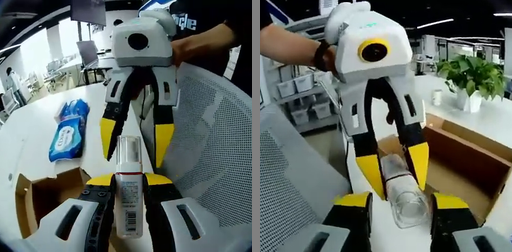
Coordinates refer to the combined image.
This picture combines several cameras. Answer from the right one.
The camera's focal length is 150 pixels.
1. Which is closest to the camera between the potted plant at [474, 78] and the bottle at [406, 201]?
the bottle
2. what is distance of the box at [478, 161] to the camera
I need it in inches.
11.2 inches
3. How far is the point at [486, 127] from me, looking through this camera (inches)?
20.7 inches
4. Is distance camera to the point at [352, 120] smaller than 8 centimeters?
nope
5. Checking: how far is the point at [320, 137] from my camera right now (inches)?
87.1 inches
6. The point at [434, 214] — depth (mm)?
78 millimeters
